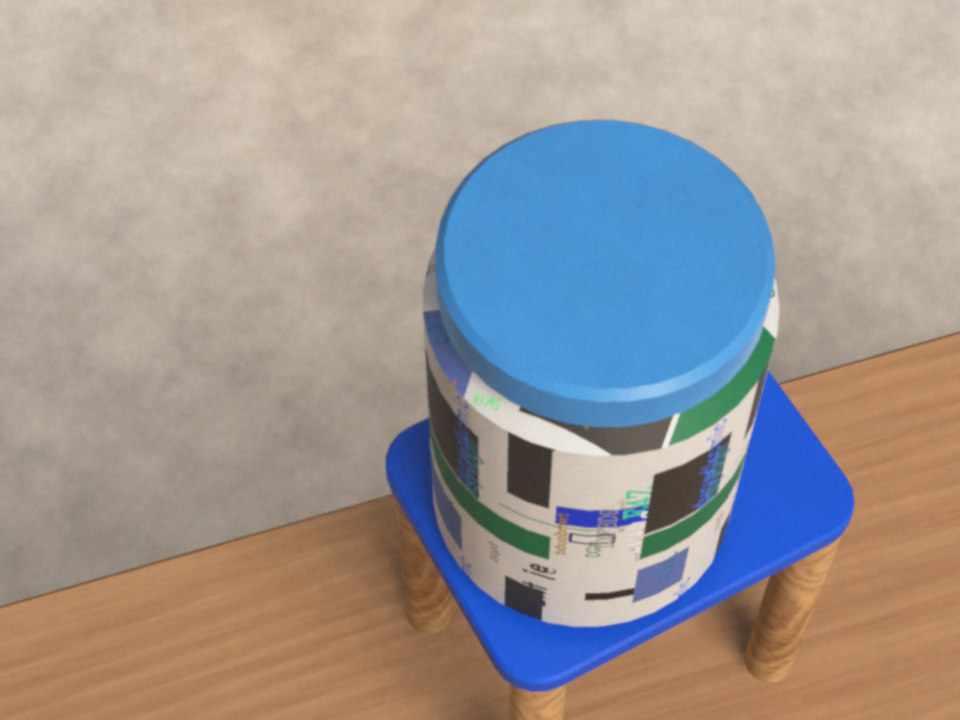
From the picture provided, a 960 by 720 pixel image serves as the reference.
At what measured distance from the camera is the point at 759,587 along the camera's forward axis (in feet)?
2.031

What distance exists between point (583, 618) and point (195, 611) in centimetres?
18.3

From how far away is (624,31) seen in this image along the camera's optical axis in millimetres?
1535

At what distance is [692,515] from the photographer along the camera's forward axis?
44.3 cm

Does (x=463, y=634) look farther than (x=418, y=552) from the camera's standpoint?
Yes

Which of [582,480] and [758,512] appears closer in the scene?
[582,480]

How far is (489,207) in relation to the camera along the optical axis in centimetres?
41.0

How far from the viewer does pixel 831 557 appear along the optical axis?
20.64 inches

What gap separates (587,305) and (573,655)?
12.6 centimetres

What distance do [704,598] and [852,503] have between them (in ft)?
0.167

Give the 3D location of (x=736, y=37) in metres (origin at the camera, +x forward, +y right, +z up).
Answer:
(1.531, 0.212, 0.267)

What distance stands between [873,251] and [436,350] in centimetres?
105.8

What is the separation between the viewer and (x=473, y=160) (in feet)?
4.814

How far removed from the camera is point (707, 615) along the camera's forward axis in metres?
0.614

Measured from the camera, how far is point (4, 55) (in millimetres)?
1523

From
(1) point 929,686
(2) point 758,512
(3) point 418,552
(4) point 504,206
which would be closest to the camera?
(4) point 504,206

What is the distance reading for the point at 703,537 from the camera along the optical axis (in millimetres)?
464

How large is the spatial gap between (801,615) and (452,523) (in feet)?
0.443

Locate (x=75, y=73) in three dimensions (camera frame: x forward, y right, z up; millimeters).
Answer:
(1514, -331, 234)

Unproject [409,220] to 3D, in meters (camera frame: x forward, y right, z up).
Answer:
(1.438, -0.055, 0.108)

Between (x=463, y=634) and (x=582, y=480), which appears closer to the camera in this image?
(x=582, y=480)

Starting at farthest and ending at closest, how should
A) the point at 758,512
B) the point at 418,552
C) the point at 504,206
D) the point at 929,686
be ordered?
the point at 929,686 → the point at 418,552 → the point at 758,512 → the point at 504,206

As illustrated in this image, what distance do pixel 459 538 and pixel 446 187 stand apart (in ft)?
3.262
